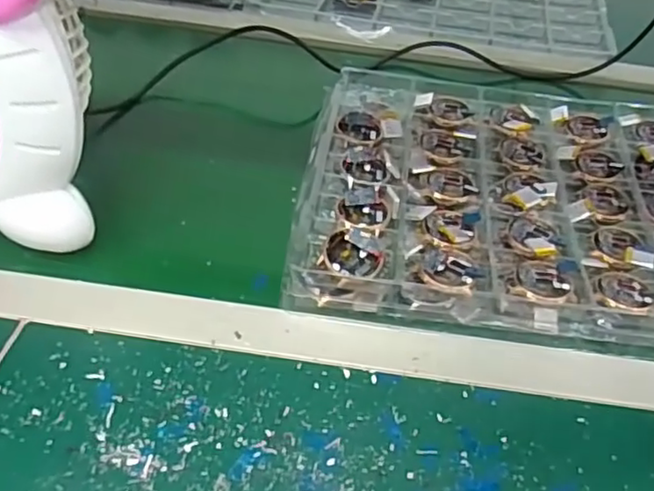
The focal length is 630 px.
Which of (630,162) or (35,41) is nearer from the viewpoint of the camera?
(35,41)

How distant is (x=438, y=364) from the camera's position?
422mm

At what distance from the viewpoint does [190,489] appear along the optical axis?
365mm

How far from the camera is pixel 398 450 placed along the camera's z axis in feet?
1.249

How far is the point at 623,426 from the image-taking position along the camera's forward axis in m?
0.392

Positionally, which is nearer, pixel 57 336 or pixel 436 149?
pixel 57 336

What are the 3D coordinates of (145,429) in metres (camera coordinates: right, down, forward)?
(-0.107, 0.111, 0.391)

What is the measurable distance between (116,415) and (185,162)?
32.9 cm

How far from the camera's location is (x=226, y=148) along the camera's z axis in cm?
67.8

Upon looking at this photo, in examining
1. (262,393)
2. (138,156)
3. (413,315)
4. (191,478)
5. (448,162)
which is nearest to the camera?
(191,478)

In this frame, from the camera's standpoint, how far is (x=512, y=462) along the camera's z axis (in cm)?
37.5

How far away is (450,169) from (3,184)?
345 millimetres

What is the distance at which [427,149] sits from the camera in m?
0.572

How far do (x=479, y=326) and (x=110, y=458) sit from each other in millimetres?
256

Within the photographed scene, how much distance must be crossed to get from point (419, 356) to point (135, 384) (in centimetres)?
18.5

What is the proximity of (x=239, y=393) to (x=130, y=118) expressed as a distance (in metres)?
0.348

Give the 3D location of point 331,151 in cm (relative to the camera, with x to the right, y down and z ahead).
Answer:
(0.6, -8.2, 55.6)

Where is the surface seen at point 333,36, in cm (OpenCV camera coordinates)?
(1.1, -24.0, 73.6)

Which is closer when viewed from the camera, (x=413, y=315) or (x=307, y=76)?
(x=413, y=315)

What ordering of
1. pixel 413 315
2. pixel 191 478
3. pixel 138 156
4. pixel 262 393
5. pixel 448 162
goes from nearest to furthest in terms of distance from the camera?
pixel 191 478, pixel 262 393, pixel 413 315, pixel 448 162, pixel 138 156

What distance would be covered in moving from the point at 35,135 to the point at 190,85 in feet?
0.831

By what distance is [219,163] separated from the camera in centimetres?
67.9

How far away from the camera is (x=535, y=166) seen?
22.33 inches
